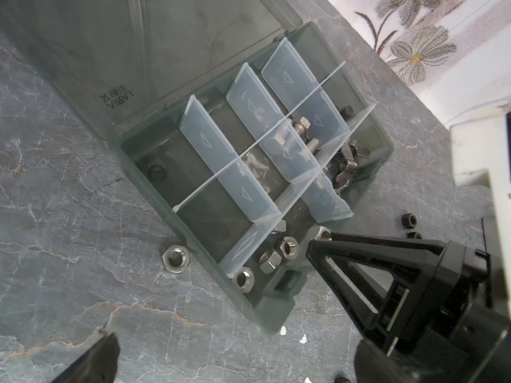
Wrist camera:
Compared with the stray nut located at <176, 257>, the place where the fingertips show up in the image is lower.
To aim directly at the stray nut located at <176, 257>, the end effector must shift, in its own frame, down.
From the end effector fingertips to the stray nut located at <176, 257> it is 147 mm.
